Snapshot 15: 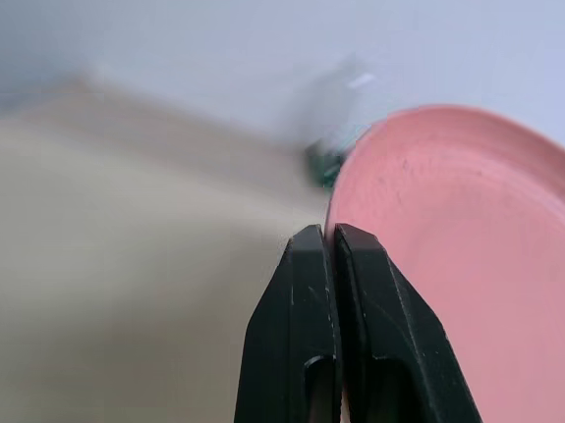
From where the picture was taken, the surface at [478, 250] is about 16.0 cm away.
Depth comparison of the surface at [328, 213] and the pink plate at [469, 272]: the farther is the pink plate at [469, 272].
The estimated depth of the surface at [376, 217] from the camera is 14.0 cm.
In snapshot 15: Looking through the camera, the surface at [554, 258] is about 17.6 cm away.
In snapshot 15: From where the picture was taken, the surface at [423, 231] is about 15.2 cm away.
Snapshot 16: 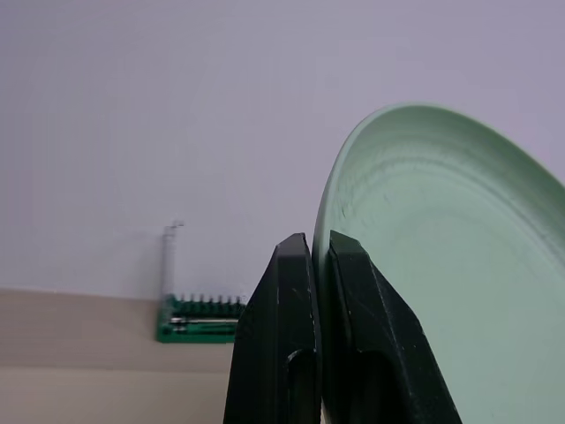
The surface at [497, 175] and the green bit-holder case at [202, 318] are 47.3 cm apart.
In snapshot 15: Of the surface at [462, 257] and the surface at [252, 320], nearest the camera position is the surface at [252, 320].
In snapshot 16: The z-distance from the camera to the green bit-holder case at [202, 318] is 54.7 cm.
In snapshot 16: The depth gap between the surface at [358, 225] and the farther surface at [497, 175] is 5.5 cm.
